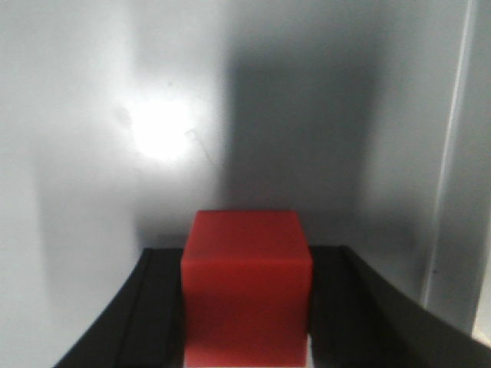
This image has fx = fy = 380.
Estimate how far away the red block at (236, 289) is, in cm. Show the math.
Real span ≈ 3.4 cm
Endpoints: (182, 289), (310, 289)
Apparent span = 310 − 182 = 128 px
Distance = focal length × real span ÷ apparent span = 380 × 3.4 ÷ 128 = 10.1 cm
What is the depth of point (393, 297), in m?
0.086
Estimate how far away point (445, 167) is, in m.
0.129
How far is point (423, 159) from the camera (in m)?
0.128
